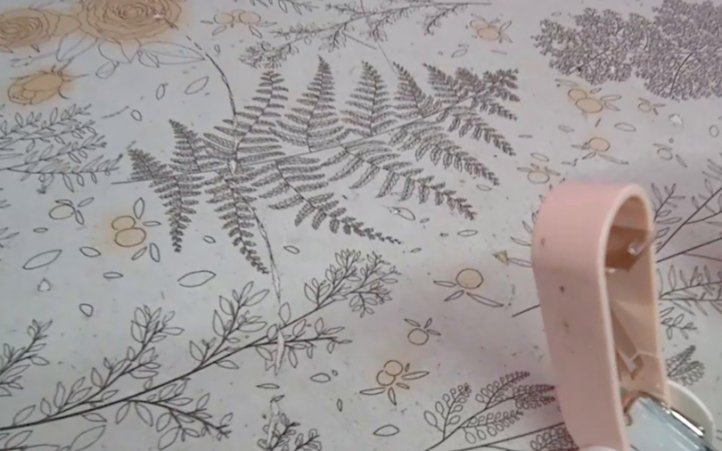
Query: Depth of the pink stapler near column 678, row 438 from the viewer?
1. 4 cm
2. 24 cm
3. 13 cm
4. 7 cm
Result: 3.
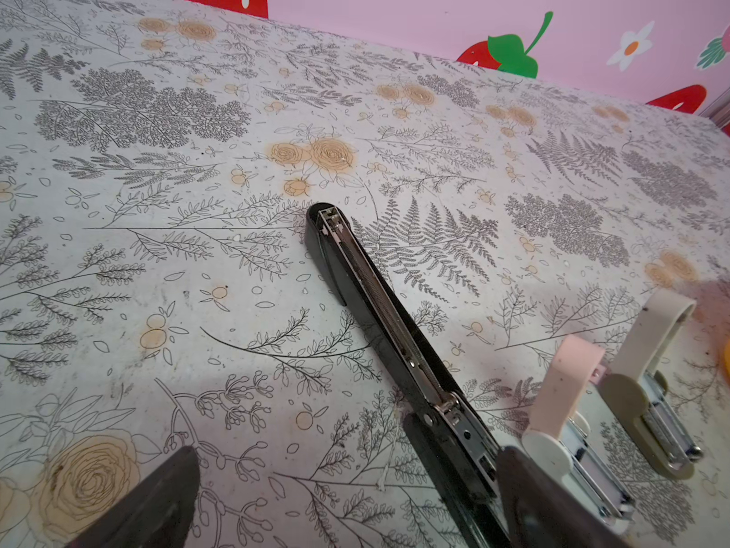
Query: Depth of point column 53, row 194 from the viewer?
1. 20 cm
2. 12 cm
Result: 1.
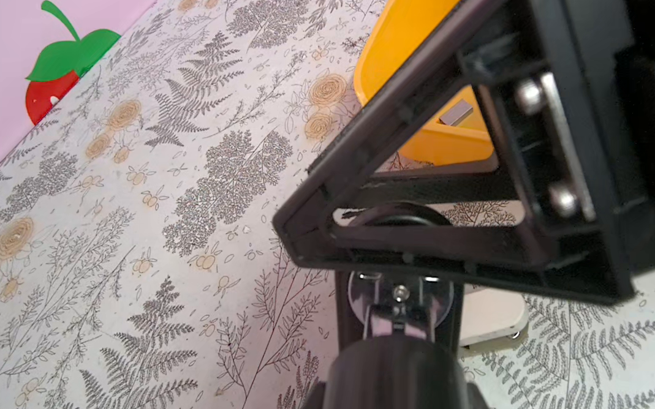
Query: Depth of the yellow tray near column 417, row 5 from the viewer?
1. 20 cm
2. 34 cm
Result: 2.
